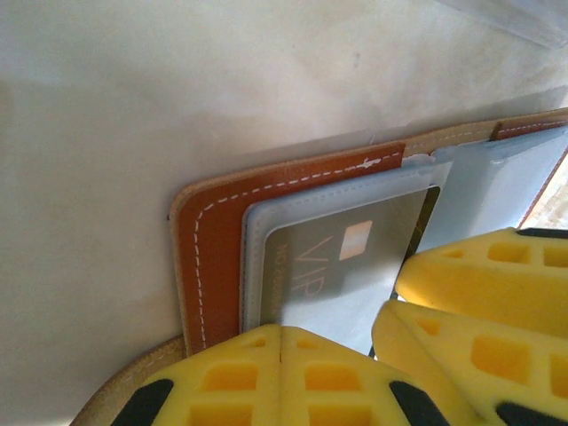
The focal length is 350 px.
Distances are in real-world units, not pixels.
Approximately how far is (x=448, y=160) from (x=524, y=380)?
0.054m

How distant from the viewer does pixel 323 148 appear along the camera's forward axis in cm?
7.7

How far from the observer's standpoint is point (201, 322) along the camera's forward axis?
0.258ft

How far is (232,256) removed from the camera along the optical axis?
7.3 centimetres

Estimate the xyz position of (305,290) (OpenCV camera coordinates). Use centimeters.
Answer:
(0.7, 1.9, 8.9)

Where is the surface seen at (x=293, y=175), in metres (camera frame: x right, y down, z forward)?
(0.003, -0.008, 0.070)

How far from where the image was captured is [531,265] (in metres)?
0.090

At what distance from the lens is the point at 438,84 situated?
0.287ft

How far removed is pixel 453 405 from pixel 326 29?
7.2 centimetres

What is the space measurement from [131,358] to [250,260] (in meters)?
0.036

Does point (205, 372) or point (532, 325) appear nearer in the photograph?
point (205, 372)

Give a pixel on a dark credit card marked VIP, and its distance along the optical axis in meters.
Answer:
(342,262), 0.091 meters

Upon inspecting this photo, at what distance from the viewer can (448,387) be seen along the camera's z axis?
0.065 meters

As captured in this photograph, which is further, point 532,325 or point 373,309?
point 373,309

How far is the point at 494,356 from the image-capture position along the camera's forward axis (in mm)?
74

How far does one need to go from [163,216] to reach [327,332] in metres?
0.068

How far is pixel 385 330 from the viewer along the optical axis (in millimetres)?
89
